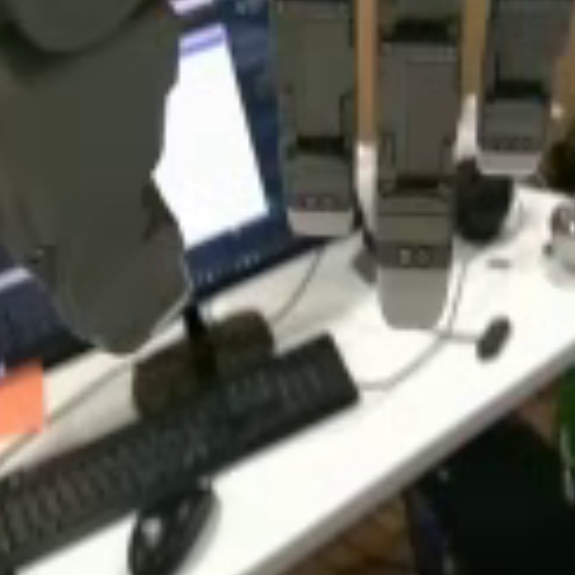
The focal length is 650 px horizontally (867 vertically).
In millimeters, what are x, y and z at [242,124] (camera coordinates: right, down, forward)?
(-62, -176, 940)

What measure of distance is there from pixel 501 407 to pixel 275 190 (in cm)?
41.7

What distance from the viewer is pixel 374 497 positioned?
0.651 m

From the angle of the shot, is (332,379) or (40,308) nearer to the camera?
(332,379)

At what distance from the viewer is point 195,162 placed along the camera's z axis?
3.057ft

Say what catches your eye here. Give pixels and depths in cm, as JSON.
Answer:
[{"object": "keyboard", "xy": [148, 459], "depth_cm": 79.7}, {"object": "side desk", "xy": [336, 341], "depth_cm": 91.2}, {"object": "mouse", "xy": [172, 534], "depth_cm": 64.7}]

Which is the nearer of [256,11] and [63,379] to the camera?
[256,11]

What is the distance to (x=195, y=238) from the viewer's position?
3.074 ft

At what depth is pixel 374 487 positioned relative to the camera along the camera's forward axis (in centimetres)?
64.8

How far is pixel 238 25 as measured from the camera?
3.053 feet

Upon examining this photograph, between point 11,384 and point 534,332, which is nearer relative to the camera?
point 534,332

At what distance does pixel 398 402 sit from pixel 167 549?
0.895 feet

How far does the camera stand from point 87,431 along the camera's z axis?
93.4 centimetres

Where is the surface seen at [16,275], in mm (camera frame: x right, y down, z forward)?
(-347, -13, 901)

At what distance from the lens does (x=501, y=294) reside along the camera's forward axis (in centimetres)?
86.5

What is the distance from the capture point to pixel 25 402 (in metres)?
0.884

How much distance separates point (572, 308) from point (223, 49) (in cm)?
54.8

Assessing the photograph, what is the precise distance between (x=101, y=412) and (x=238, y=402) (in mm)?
243
